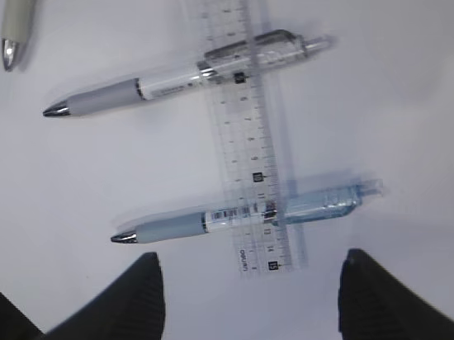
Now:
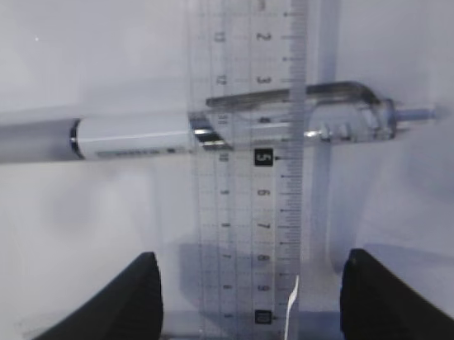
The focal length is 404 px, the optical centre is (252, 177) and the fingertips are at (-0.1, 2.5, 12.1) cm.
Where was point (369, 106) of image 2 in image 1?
[290, 40]
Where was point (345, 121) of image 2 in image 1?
[278, 50]
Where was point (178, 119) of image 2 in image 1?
[191, 66]
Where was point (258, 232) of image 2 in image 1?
[245, 123]
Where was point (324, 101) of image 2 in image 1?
[265, 41]
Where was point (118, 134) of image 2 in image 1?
[161, 79]
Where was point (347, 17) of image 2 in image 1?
out of view
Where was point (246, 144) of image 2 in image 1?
[229, 72]
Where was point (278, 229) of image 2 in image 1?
[255, 119]
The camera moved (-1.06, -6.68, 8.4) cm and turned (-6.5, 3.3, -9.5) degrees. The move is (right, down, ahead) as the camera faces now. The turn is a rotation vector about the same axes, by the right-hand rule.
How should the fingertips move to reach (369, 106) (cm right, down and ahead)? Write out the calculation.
In image 1: (290, 40)
Lens distortion: small
With the camera's turn undone = (290, 40) rotated by (6.5, -3.3, 9.5) degrees = (295, -6)
Disparity in y = -6 - 106 = -112 px
Pixels from centre = -6 - 177 = -183 px
Depth = (focal length · move down - pixels from centre · move ahead) / disparity = (404 · (-6.68) - (-183) · 8.4) / (-112) = (-2698.72 - (-1537.2)) / (-112) = -1161.52 / (-112) = 10.4 cm
Right of the camera = (x - centre x) · depth / focal length = (369 - 252) · 10.4 / 404 = 3.0 cm
Down from the camera = (y - centre y) · depth / focal length = (106 - 177) · 10.4 / 404 = -1.8 cm
From the fingertips = (right, down, depth) - fingertips = (3.0, -1.8, 10.4) - (-0.1, 2.5, 12.1) = (3.1, -4.3, -1.7) cm
Between the fingers? no
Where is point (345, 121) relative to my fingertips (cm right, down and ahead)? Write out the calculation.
In image 1: (278, 50)
Lens distortion: small
With the camera's turn undone = (278, 50) rotated by (6.5, -3.3, 9.5) degrees = (281, 3)
Disparity in y = 3 - 121 = -118 px
Pixels from centre = 3 - 177 = -174 px
Depth = (focal length · move down - pixels from centre · move ahead) / disparity = (404 · (-6.68) - (-174) · 8.4) / (-118) = (-2698.72 - (-1461.6)) / (-118) = -1237.12 / (-118) = 10.5 cm
Right of the camera = (x - centre x) · depth / focal length = (345 - 252) · 10.5 / 404 = 2.4 cm
Down from the camera = (y - centre y) · depth / focal length = (121 - 177) · 10.5 / 404 = -1.5 cm
From the fingertips = (right, down, depth) - fingertips = (2.4, -1.5, 10.5) - (-0.1, 2.5, 12.1) = (2.5, -4.0, -1.6) cm
Between the fingers? no
